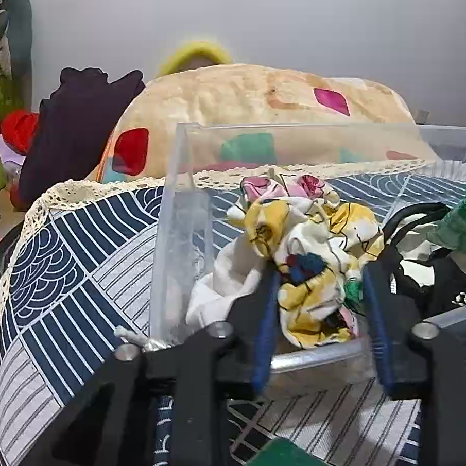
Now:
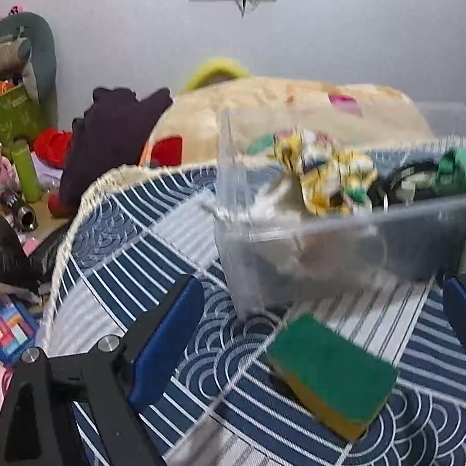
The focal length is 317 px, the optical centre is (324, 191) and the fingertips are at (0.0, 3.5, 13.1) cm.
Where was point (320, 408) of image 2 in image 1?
out of view
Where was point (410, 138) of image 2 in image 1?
[408, 155]
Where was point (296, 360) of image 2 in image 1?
out of view
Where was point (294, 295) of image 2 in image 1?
[266, 395]
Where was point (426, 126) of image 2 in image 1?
[424, 139]
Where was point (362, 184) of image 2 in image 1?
[362, 258]
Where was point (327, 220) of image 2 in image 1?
[313, 351]
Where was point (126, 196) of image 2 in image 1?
[67, 224]
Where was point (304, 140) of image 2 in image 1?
[290, 215]
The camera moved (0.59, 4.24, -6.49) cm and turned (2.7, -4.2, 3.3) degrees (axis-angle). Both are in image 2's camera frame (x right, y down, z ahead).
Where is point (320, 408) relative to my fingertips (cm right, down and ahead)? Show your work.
Same point in image 1: out of view, so can't triangulate
Depth by eye ≈ 12.8 cm
Right of the camera ≈ -0.2 cm
Down from the camera ≈ 10.6 cm
From the fingertips = (right, down, depth) - fingertips = (-0.2, 10.6, 12.8) - (0.0, 3.5, 13.1) = (-0.2, 7.1, -0.3) cm
Between the fingers? no
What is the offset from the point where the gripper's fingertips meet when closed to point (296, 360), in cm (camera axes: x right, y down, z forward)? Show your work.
Same point in image 1: out of view, so can't triangulate
Depth by eye ≈ 14.0 cm
Right of the camera ≈ -1.4 cm
Down from the camera ≈ 8.3 cm
From the fingertips = (right, down, depth) - fingertips = (-1.4, 8.3, 14.0) - (0.0, 3.5, 13.1) = (-1.4, 4.8, 0.9) cm
Between the fingers? no
